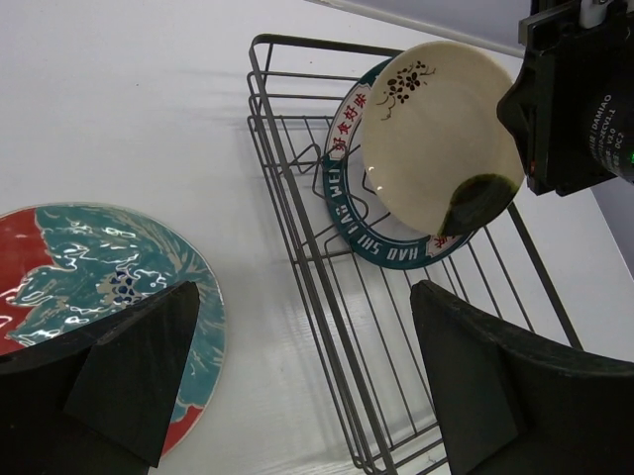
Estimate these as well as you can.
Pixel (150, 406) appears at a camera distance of 0.108 m.
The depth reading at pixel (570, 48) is 0.146 m.
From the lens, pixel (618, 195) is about 0.732 m away.
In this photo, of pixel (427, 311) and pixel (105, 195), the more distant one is pixel (105, 195).
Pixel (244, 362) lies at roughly 0.340 m from the camera.
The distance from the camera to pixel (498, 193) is 0.295 m.
